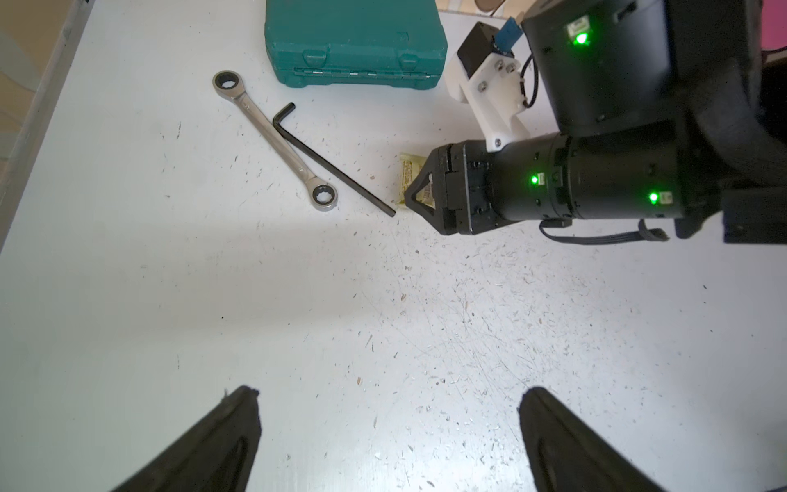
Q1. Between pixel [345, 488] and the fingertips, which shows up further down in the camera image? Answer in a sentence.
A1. Pixel [345, 488] is further down in the camera image.

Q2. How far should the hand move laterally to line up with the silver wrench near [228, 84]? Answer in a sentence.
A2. In the left-right direction, the silver wrench near [228, 84] is displaced from the claw by 219 mm left.

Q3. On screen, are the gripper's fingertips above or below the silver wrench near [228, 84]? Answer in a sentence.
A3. In the picture, the gripper's fingertips are below the silver wrench near [228, 84].

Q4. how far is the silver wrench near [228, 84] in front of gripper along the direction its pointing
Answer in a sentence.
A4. Along where the gripper points, the separation between its tips and the silver wrench near [228, 84] is 354 mm.

